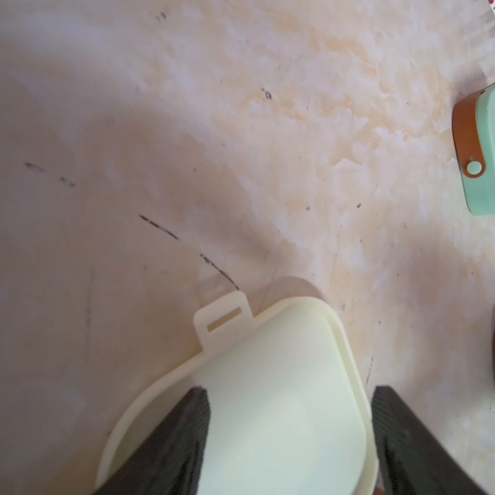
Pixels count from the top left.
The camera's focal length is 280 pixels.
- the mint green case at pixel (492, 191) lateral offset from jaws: right by 7 inches
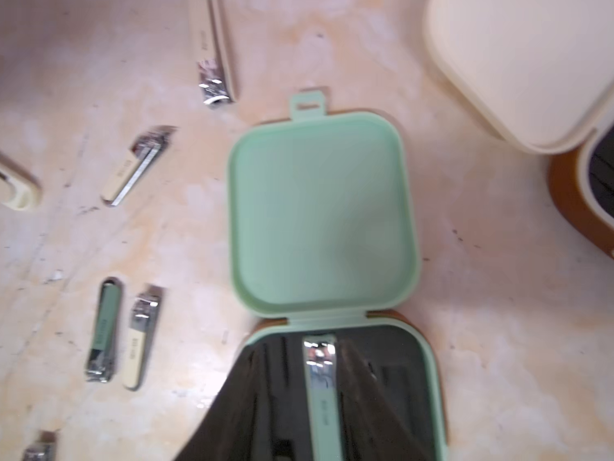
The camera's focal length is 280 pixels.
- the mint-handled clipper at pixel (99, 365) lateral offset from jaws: left by 5 inches
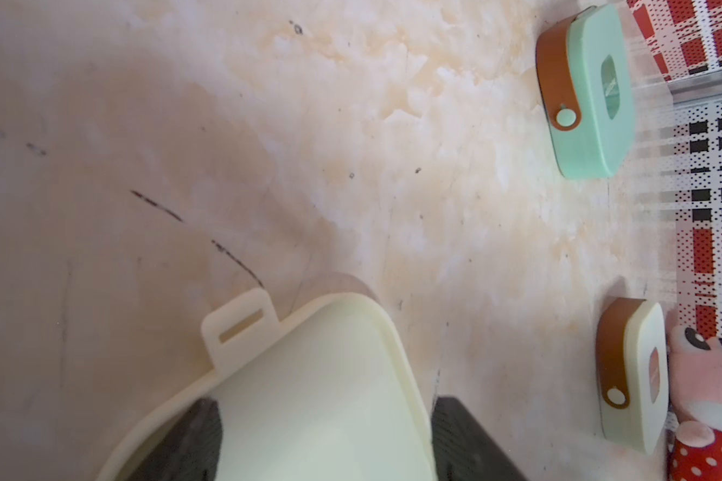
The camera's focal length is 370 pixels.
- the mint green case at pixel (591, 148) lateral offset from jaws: right by 7 inches
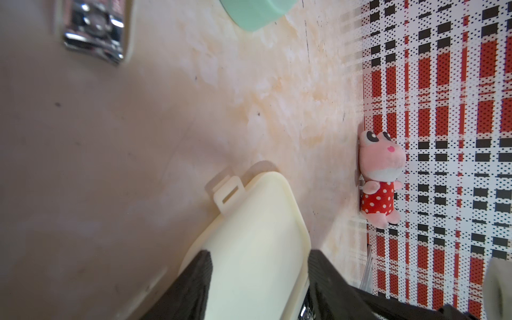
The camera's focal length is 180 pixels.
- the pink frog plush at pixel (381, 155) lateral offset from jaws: right by 10 inches
